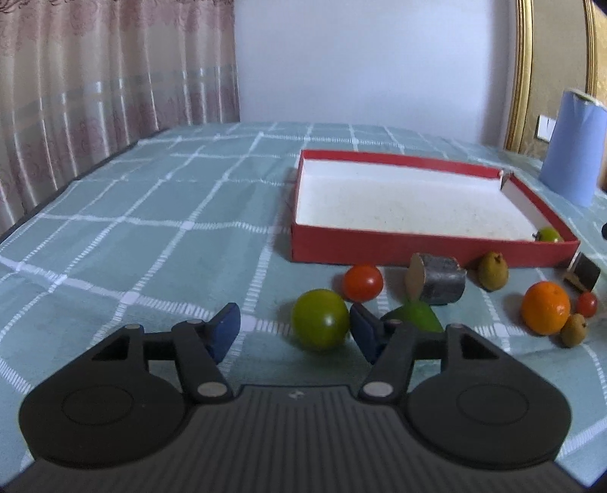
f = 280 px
In this image, the depth of the spot at column 406, row 454 is roughly 1.5 inches.
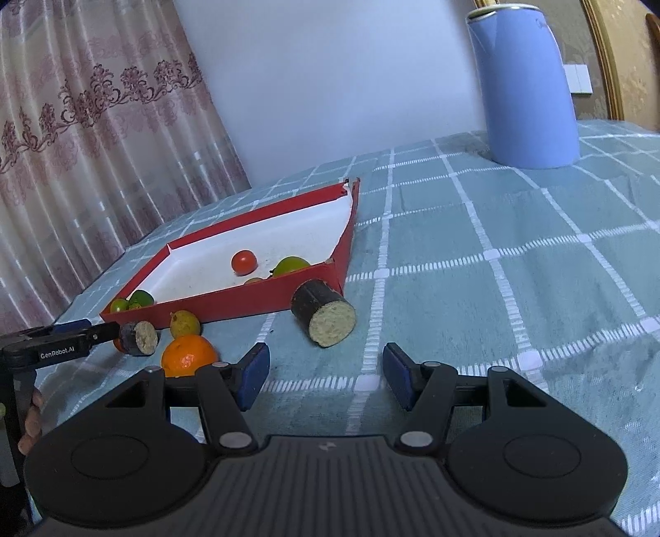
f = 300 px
In this image, the depth of the spot at column 85, row 302 is roughly 20.2 inches.
